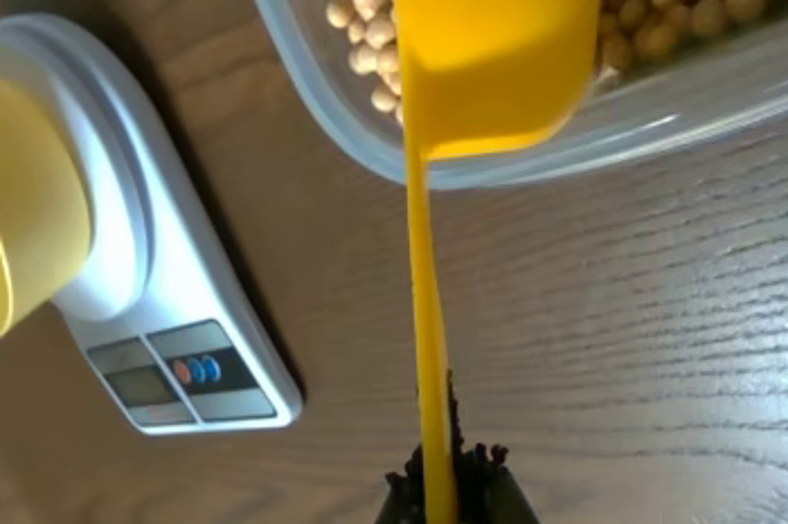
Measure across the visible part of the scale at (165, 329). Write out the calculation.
True size ~ 21.5 cm
Opposite edges: (9, 19), (219, 430)
Size in pixels = sqrt((219 - 9)**2 + (430 - 19)**2) = 462 px
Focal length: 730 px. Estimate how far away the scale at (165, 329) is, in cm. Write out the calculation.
Distance from the camera = focal length * true size / size in pixels = 730 * 21.5 / 462 = 34.0 cm
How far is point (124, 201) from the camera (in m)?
0.306
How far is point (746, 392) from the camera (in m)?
0.217
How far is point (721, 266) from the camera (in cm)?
20.7
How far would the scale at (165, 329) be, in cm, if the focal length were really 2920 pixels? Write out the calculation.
Distance from the camera = focal length * true size / size in pixels = 2920 * 21.5 / 462 = 135.9 cm
